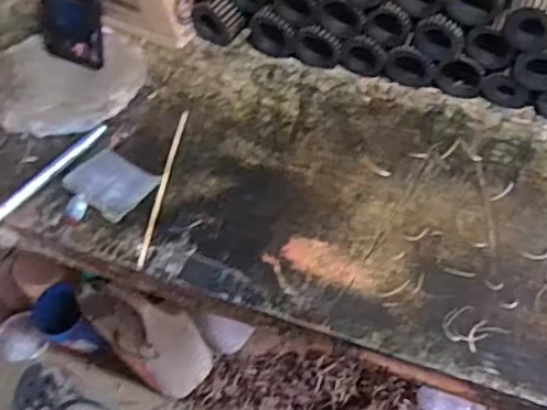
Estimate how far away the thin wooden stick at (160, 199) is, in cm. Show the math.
Edge pixels: (184, 110), (139, 269)
Physical size ≈ 16.8 cm
Size in the image = √((184 - 139)² + (269 - 110)²) = 165 px
Focal length ≈ 630 px
Depth = focal length × physical size / size in the image = 630 × 16.8 / 165 = 64.1 cm
